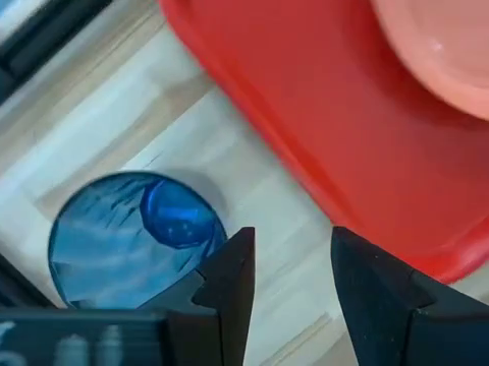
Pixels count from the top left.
What is the current distance between the fingertips and the red tray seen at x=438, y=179? (in cm) Format: JSON -> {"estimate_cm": 21.7}
